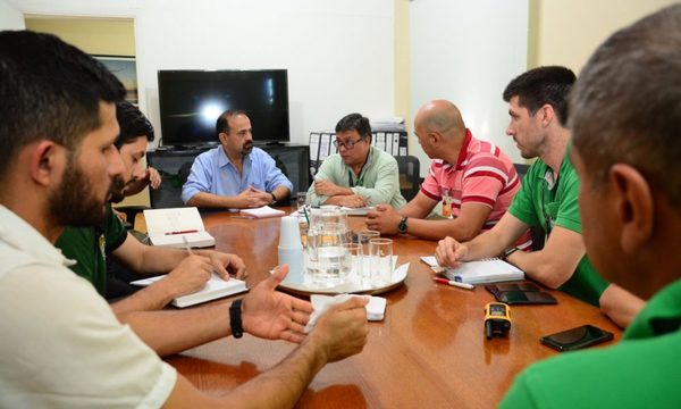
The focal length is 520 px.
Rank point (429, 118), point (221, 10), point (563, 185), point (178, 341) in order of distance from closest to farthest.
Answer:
point (178, 341) → point (563, 185) → point (429, 118) → point (221, 10)

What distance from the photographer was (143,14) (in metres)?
4.87

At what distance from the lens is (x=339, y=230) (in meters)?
1.62

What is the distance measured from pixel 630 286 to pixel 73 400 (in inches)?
27.4

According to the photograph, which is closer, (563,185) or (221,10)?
(563,185)

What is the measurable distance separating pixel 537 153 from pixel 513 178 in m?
0.47

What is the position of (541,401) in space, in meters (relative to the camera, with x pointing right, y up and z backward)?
(0.17, -0.16, -0.43)

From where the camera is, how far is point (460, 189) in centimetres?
265

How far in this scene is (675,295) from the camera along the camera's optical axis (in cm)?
44

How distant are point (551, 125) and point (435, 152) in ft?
2.61

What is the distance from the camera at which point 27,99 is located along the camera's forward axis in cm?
80

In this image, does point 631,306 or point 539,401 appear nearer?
point 539,401

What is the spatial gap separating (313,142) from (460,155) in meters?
2.84

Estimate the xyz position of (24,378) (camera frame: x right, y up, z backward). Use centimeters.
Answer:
(-41, -23, -68)

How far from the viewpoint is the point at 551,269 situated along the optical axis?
1.52m

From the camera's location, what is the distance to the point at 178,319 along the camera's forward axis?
1.16 metres

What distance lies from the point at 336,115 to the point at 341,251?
13.4 ft

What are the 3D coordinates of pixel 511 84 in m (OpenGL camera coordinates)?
(0.69, 0.49, -2.11)

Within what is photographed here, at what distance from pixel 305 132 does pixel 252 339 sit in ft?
14.3

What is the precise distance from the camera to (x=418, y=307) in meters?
1.36

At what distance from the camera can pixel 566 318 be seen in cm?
126

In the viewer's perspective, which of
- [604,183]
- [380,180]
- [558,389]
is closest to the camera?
[558,389]

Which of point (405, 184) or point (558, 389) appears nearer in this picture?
point (558, 389)
